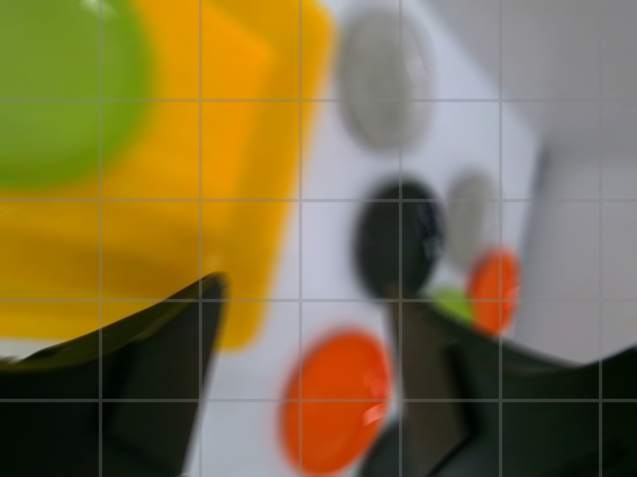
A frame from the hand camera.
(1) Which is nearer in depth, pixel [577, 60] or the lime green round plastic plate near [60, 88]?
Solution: the lime green round plastic plate near [60, 88]
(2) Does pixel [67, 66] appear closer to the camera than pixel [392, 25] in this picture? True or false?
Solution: true
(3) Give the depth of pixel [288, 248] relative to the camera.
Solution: 350 millimeters
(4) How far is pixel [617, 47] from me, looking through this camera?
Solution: 475 millimeters
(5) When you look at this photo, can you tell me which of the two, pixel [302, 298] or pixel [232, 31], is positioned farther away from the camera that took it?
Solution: pixel [302, 298]
